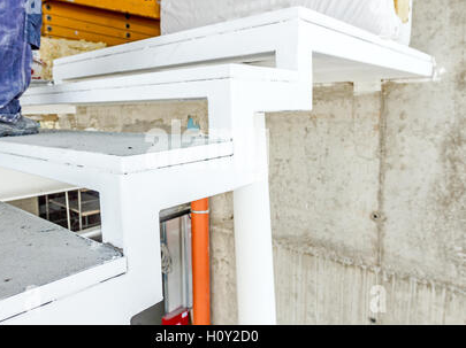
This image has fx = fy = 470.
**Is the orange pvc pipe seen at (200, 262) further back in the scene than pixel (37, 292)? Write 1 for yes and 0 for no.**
1

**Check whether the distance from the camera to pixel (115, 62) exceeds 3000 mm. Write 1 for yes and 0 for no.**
0

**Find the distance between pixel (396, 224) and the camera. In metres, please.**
2.620 m from the camera.

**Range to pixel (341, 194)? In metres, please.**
Looks like 2.810 m.

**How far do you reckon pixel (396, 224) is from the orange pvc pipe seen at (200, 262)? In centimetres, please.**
They're about 154.2 cm apart.

